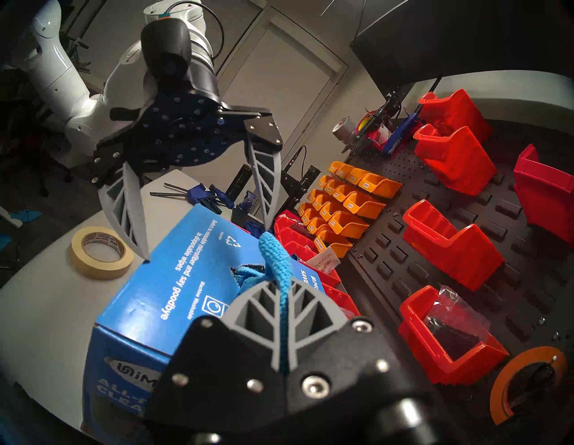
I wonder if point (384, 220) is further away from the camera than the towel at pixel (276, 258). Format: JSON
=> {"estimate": true}
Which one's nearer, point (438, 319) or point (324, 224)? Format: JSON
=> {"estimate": "point (438, 319)"}
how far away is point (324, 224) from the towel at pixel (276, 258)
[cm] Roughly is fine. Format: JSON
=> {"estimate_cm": 62}
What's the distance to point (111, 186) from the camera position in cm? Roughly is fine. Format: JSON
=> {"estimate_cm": 14}
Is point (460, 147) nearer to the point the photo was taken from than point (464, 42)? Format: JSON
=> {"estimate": true}
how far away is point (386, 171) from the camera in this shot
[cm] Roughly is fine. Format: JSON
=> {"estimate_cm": 71}
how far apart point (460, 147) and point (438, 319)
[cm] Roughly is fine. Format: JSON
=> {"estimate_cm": 29}
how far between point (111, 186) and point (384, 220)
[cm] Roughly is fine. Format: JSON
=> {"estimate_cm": 61}
